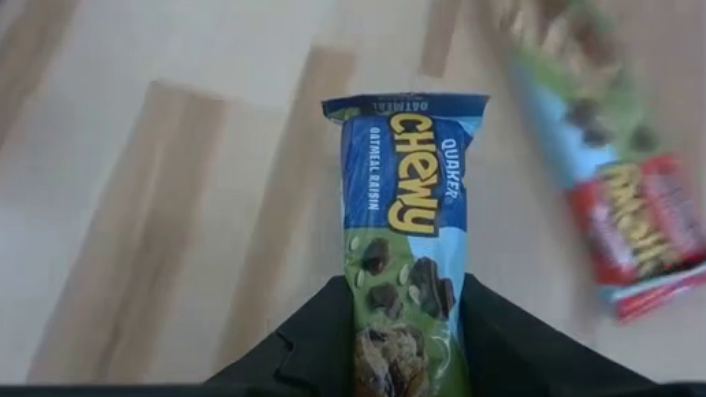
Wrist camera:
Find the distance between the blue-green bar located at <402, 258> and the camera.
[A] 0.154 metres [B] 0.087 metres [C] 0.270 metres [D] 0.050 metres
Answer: B
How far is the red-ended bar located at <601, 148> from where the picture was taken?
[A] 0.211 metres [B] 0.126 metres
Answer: B
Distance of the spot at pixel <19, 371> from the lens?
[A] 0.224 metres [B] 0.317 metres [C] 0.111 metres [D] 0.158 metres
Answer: C
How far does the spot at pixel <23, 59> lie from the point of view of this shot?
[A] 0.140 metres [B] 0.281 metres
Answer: A
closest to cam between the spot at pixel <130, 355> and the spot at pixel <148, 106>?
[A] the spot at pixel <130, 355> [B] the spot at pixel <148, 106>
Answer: A
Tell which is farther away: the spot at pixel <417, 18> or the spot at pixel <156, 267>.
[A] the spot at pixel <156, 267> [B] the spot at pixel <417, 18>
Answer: B
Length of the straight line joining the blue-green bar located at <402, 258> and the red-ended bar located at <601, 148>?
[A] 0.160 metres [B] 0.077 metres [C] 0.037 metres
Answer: B
